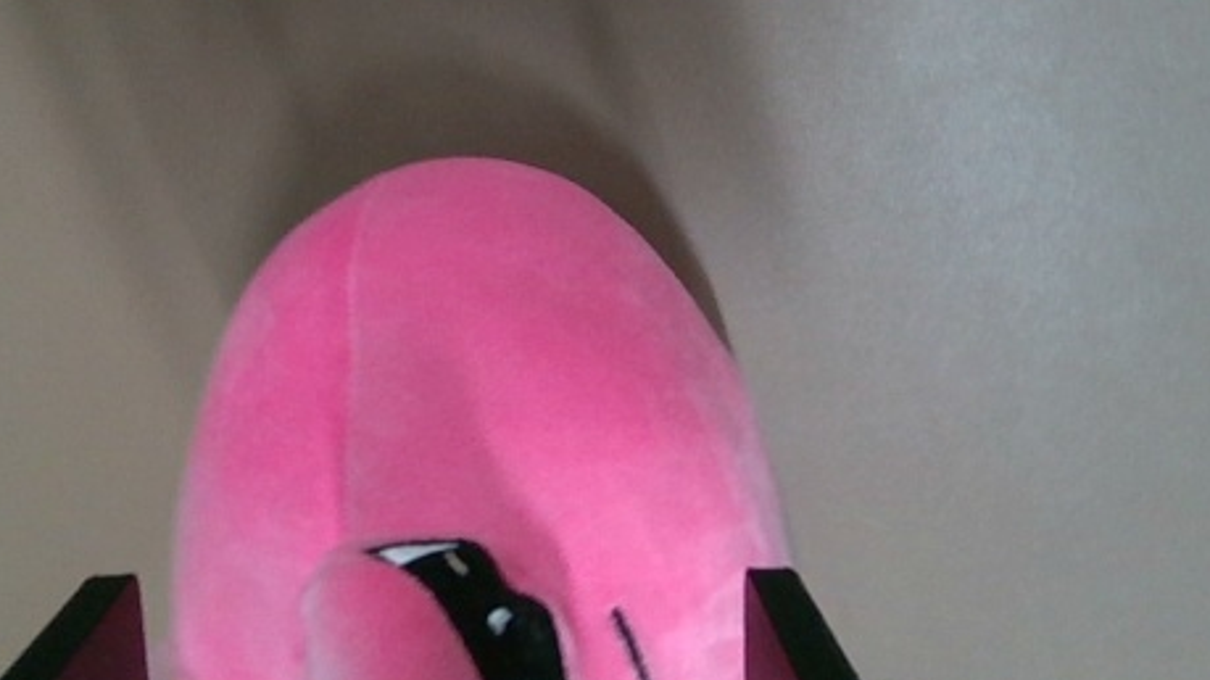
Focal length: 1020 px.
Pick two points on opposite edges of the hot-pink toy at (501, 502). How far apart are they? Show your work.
Physical span ≈ 13.7 cm
Edges: (183, 502), (776, 502)
Span in pixels = 776 - 183 = 593 px
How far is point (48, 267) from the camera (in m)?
0.359
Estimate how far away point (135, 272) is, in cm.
35.1
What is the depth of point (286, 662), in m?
0.196
